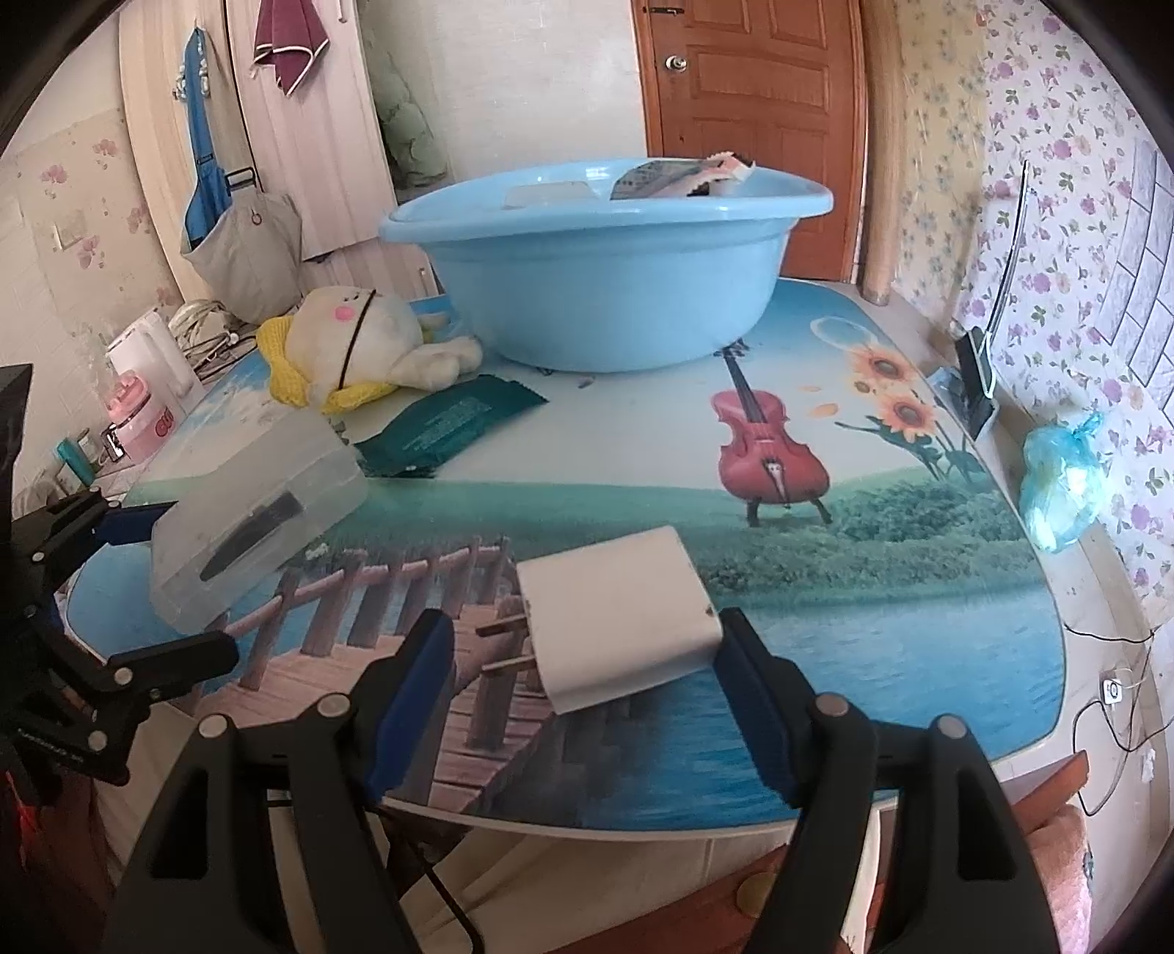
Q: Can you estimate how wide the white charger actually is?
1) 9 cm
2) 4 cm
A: 2
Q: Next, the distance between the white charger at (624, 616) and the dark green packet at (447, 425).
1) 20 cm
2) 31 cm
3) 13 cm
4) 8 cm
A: 3
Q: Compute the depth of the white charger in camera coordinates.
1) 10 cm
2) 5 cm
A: 1
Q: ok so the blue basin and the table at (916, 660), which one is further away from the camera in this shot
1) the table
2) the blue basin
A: 2
